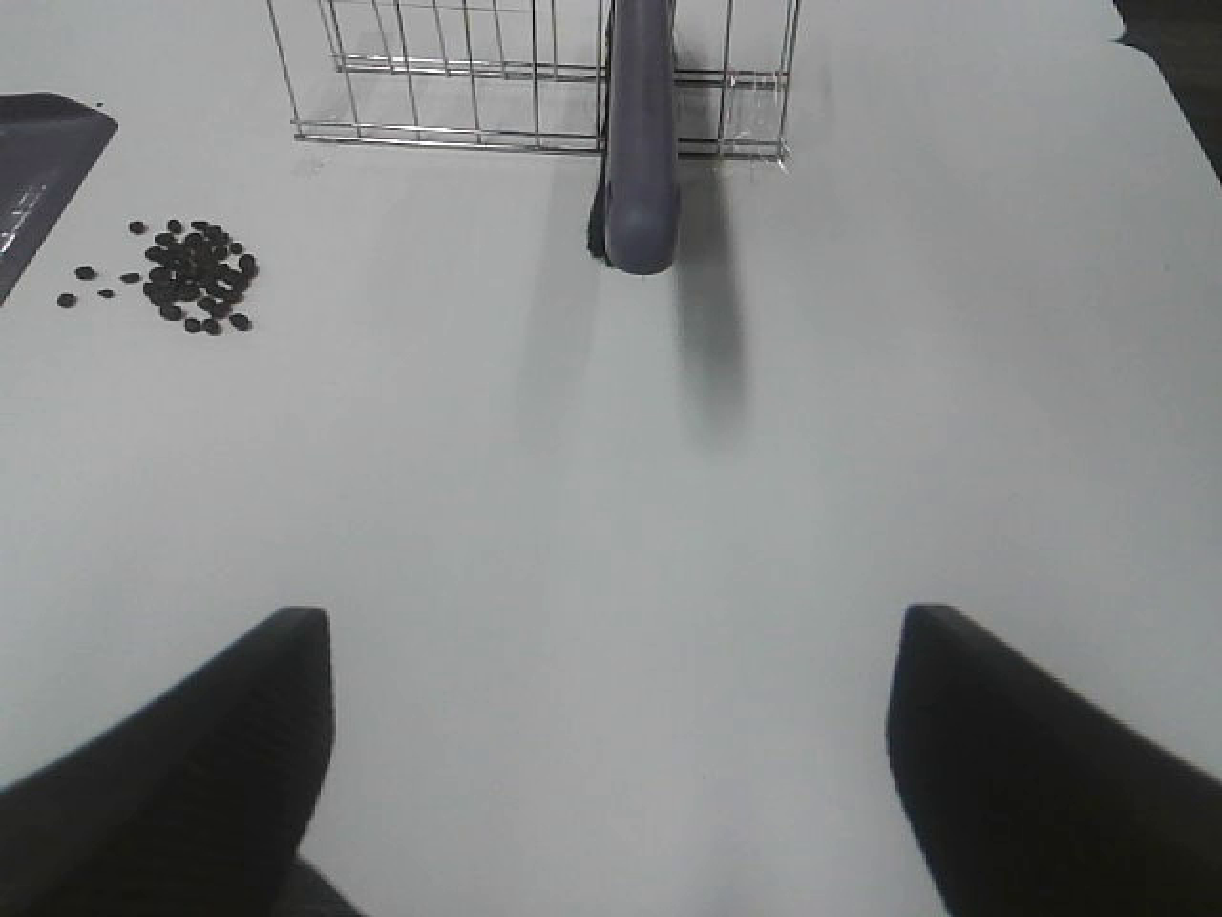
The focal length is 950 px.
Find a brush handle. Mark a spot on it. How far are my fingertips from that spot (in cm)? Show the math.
Where the fingertips would meet: pixel (613, 673), depth ≈ 12.0 cm
Brush handle: pixel (642, 136), depth ≈ 35.5 cm
Ahead = object depth − fingertip depth = 35.5 − 12.0 = 23.5 cm
Right of the fingertips ≈ 1.1 cm
Down from the fingertips ≈ -13.8 cm
Distance = √(ahead² + right² + down²) = √(23.5² + 1.1² + (-13.8)²) = 27.3 cm
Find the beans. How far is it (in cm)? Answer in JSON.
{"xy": [182, 274], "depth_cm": 50.9}
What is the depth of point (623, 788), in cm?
34.2
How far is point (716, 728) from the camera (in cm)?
35.6
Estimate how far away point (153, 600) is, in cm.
38.8
